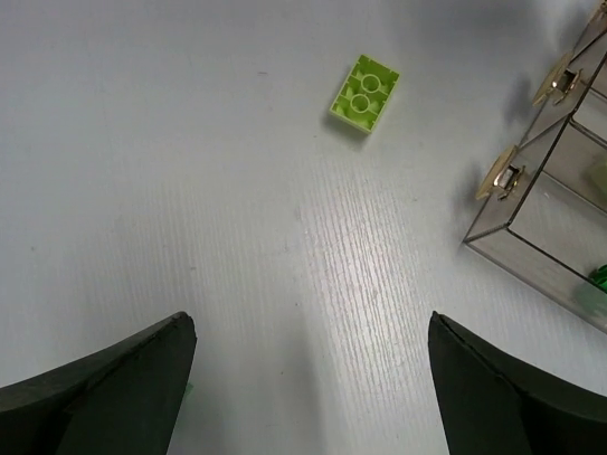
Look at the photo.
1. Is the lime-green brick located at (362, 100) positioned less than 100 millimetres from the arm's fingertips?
Nope
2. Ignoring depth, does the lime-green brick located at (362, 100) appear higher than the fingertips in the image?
Yep
